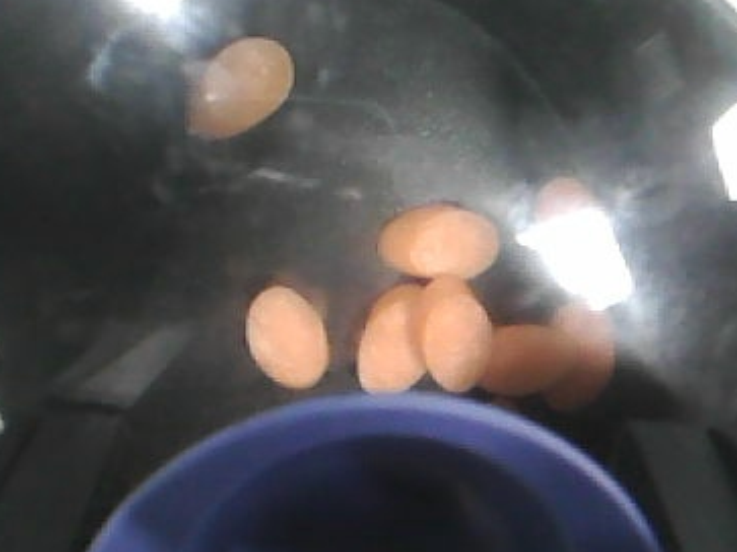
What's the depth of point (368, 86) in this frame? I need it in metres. 0.212
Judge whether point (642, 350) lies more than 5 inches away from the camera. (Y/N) Y
